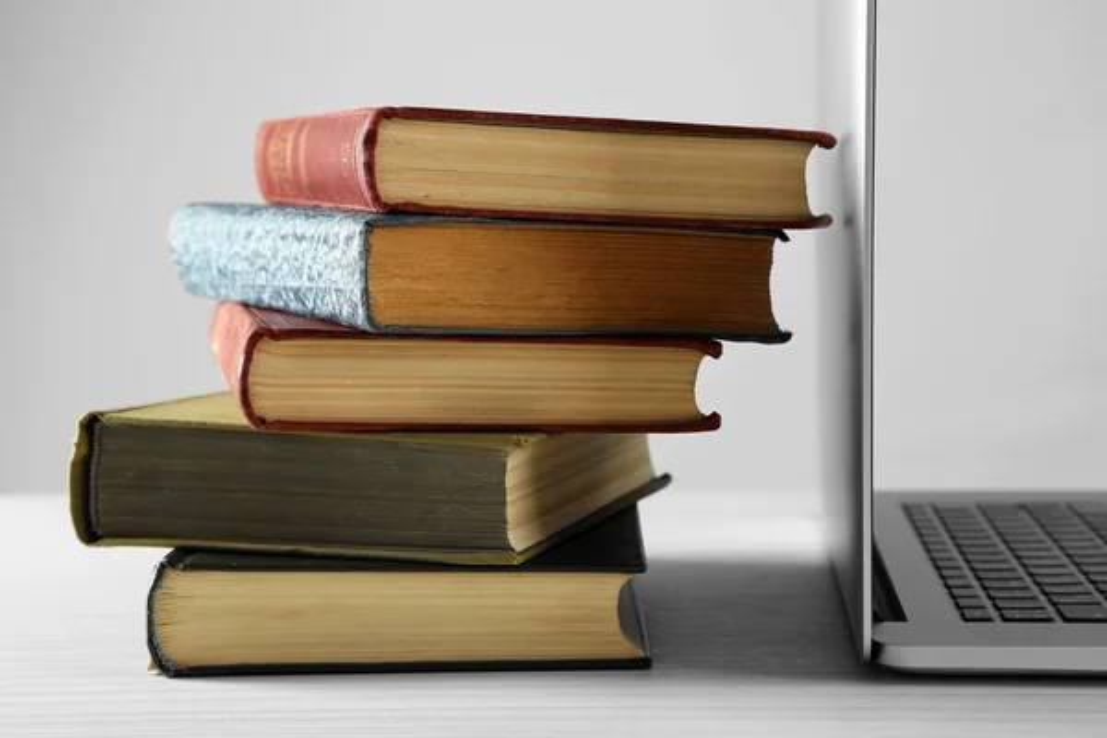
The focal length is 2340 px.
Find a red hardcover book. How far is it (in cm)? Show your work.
Pixel: (537, 168)
Edges: (255, 157), (803, 179)
Span in the image = √((803 - 255)² + (179 - 157)²) = 548 px
Real span ≈ 16.0 cm
Depth = focal length × real span / span in the image = 2340 × 16.0 / 548 = 68.3 cm
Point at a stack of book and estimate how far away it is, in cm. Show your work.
Pixel: (441, 384)
Edges: (148, 611), (823, 135)
Span in the image = √((823 - 148)² + (611 - 135)²) = 826 px
Real span ≈ 23.8 cm
Depth = focal length × real span / span in the image = 2340 × 23.8 / 826 = 67.4 cm
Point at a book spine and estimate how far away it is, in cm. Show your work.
Pixel: (277, 259)
Edges: (170, 238), (368, 277)
Span in the image = √((368 - 170)² + (277 - 238)²) = 202 px
Real span ≈ 6.1 cm
Depth = focal length × real span / span in the image = 2340 × 6.1 / 202 = 70.7 cm
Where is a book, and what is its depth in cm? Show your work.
Pixel: (480, 272)
Edges: (176, 255), (768, 294)
Span in the image = √((768 - 176)² + (294 - 255)²) = 593 px
Real span ≈ 17.4 cm
Depth = focal length × real span / span in the image = 2340 × 17.4 / 593 = 68.7 cm
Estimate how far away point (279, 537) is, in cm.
67.1
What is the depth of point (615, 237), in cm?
68.9
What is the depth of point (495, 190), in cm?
67.2
